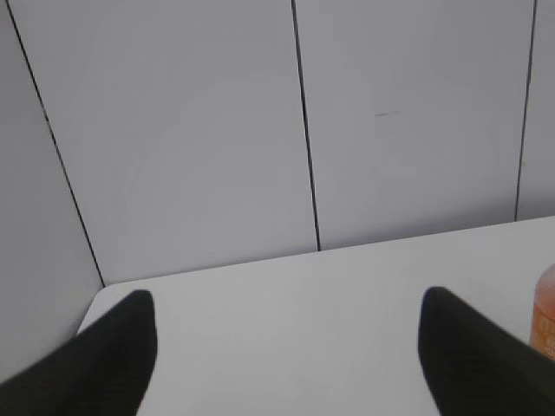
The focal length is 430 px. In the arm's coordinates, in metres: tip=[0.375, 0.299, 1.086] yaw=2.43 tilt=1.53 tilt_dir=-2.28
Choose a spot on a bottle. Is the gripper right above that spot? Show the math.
Bottle: at (545, 317)
Where the gripper would land: below the image
Error right in the image ≈ 0.189 m
Error up in the image ≈ 0.176 m
Image right, in the arm's axes = (cos(yaw), sin(yaw)) = (cos(2.43), sin(2.43)) = (-0.757, 0.653)
Image up, in the arm's axes = (-sin(yaw), cos(yaw)) = (-0.653, -0.757)
Move = error right × image right + error up × image up = 0.189 × (-0.757, 0.653) + 0.176 × (-0.653, -0.757) = (-0.258, -0.010) m
Target = tip + move = (0.375, 0.299) + (-0.258, -0.010) = (0.117, 0.289) m
Length of the move = √((-0.258)² + (-0.010)²) = 0.258 m
Lined up (within 0.02 m)? 0.258 ≥ 0.02, so no
